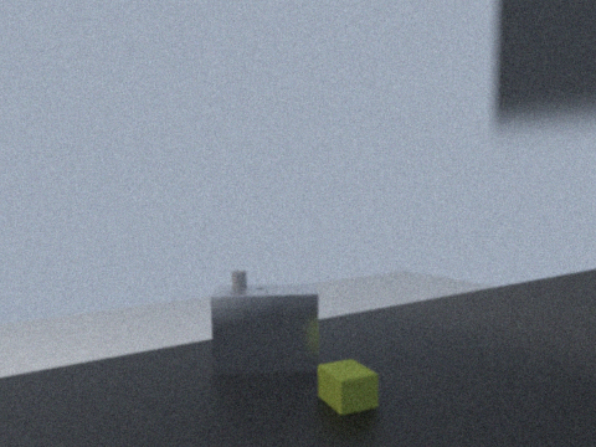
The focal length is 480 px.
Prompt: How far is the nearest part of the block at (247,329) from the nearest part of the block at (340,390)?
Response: Approximately 5cm.

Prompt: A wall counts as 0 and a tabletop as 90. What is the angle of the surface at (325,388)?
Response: Approximately 0 deg.

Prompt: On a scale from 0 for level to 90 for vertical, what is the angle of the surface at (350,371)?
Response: Approximately 1 deg.

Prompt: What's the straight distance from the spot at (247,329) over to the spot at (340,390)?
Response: Approximately 11cm.

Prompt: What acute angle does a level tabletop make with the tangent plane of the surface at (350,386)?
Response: Approximately 89 deg.

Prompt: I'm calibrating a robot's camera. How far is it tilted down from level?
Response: Approximately 3 deg.

